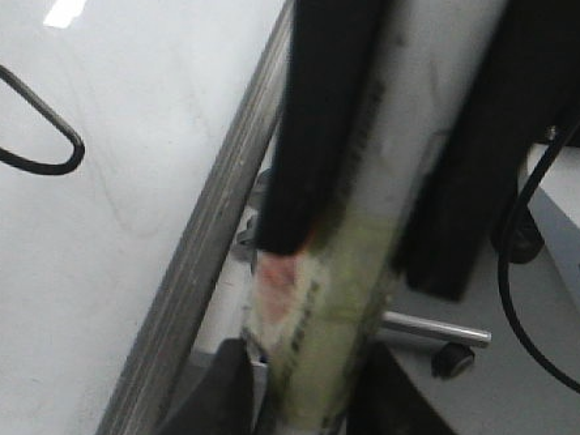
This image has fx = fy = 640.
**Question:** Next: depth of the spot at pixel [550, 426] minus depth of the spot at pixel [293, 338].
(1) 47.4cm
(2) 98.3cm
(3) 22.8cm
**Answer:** (2)

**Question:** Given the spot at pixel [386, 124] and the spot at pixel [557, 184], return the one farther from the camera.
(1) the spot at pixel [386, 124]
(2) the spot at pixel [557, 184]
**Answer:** (2)

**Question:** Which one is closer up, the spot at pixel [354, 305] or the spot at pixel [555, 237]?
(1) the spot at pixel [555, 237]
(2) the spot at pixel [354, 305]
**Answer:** (2)

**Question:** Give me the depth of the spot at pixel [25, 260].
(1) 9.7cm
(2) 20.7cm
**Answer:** (2)

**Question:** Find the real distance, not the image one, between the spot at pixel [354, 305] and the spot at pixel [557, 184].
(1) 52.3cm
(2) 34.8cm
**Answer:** (2)

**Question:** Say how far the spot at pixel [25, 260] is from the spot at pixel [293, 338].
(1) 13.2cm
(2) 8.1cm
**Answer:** (1)

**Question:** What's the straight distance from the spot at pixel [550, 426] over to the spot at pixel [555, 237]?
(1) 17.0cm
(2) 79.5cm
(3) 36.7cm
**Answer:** (2)

